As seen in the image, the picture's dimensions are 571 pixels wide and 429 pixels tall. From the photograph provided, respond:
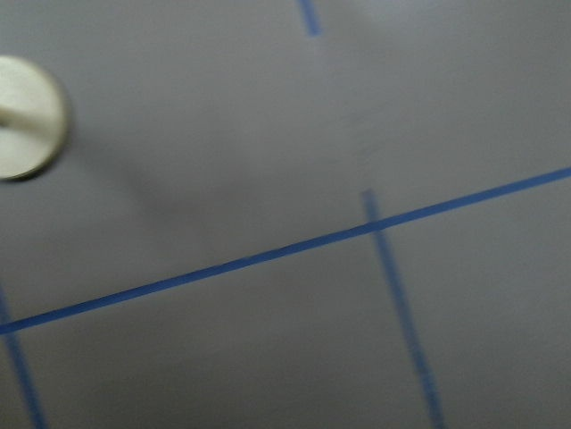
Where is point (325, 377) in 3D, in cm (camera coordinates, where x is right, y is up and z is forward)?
(4.1, -16.5, 42.5)

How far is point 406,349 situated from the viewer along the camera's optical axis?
0.426 metres

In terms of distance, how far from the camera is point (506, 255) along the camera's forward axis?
16.72 inches

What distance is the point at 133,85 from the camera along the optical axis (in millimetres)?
425

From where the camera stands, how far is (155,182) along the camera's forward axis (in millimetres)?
426

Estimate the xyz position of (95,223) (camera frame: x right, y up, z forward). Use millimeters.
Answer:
(-196, -8, 427)

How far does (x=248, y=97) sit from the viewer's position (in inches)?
16.73

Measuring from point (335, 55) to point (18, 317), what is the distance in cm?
42.4

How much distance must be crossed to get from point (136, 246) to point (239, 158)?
0.456 ft

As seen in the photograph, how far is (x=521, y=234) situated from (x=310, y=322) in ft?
0.771

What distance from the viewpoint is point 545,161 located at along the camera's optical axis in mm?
424

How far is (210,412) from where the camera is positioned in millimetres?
426

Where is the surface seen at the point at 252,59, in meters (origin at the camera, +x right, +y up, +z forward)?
(-0.034, 0.161, 0.424)

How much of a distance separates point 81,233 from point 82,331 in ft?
0.330

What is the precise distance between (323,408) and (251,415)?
7.5cm

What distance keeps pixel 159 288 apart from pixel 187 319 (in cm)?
4.4

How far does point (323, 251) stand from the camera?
0.425m

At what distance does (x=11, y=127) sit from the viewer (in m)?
0.413
